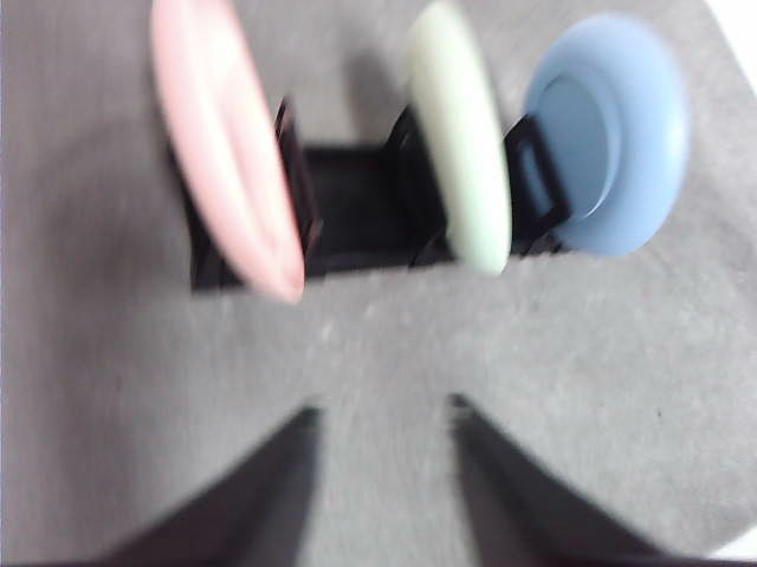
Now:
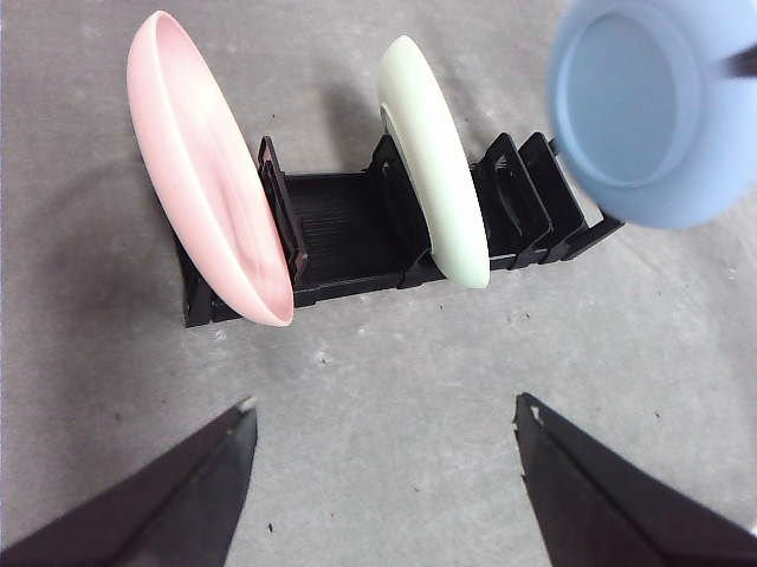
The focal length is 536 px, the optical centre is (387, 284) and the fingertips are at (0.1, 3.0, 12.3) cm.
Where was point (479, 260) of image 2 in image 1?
[499, 243]
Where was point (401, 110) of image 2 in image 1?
[432, 80]
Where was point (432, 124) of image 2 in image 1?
[464, 95]
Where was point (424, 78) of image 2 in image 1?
[456, 50]
